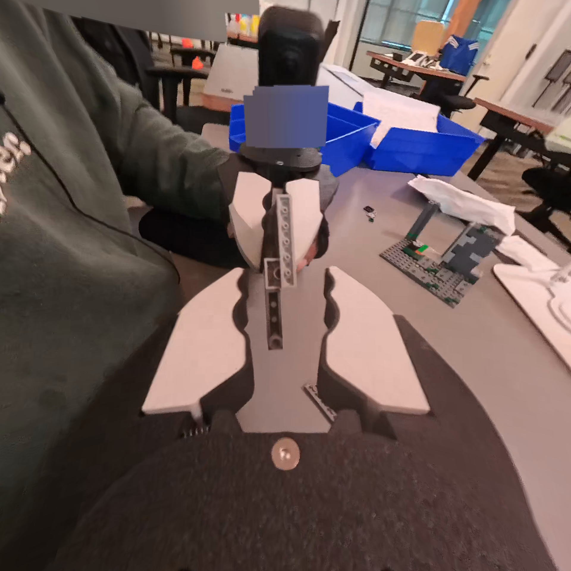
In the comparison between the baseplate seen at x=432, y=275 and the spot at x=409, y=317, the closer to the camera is the spot at x=409, y=317.
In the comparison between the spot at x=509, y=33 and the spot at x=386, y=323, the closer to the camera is the spot at x=386, y=323.
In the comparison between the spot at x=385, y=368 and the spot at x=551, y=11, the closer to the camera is the spot at x=385, y=368.
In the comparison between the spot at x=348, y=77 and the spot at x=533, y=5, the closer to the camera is the spot at x=348, y=77.
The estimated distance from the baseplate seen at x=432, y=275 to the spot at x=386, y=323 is 34 centimeters.
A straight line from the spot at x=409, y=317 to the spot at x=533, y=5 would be 617 centimeters long.
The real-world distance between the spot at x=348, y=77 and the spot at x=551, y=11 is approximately 476 centimeters.
